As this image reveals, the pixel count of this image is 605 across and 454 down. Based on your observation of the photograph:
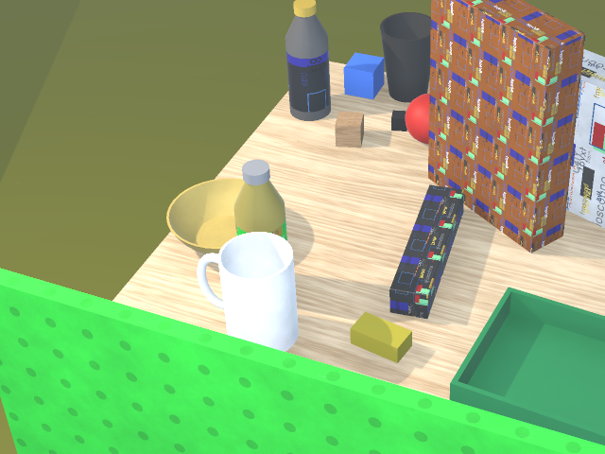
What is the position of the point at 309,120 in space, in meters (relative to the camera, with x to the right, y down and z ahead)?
(0.010, -0.149, 1.687)

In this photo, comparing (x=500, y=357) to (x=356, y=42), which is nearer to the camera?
(x=500, y=357)

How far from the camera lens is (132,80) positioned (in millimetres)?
3404

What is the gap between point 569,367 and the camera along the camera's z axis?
1291mm

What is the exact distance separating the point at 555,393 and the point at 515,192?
0.27m

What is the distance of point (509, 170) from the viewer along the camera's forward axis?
141.3cm

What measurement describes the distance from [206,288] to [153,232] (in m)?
1.54

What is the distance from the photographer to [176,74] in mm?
3419

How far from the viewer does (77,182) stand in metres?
3.04

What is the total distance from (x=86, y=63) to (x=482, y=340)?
2423 millimetres

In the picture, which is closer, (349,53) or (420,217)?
(420,217)

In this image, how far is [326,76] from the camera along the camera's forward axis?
5.437 ft

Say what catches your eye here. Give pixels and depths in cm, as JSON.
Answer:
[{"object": "cup", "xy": [406, 54], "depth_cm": 165.1}, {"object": "block", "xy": [381, 337], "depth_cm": 131.4}]

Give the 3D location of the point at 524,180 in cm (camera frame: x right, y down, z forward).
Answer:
(25.7, -5.4, 139.6)

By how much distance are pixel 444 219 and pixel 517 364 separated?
222 millimetres

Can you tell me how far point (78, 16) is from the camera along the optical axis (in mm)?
3711

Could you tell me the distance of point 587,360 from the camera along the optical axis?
4.257 feet

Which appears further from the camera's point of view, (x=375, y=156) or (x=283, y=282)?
(x=375, y=156)
